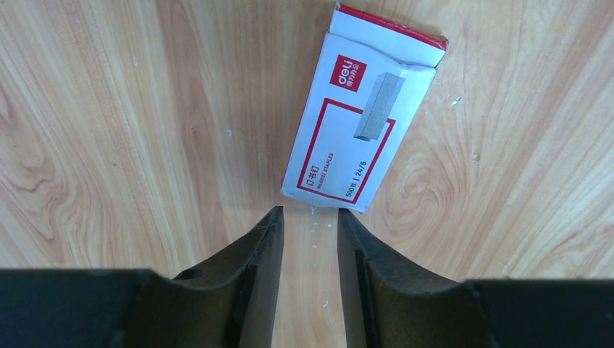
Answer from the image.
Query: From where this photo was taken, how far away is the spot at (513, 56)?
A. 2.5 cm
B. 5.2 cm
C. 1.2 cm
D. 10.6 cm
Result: D.
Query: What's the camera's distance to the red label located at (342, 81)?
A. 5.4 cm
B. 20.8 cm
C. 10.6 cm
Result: C.
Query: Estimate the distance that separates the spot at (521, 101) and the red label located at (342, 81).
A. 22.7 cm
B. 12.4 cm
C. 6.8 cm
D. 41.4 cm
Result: C.
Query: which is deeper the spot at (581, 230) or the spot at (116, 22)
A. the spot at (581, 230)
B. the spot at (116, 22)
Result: A.
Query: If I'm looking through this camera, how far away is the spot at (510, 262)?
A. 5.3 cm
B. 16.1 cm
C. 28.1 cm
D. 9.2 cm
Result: B.
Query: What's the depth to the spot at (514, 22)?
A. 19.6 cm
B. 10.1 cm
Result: B.
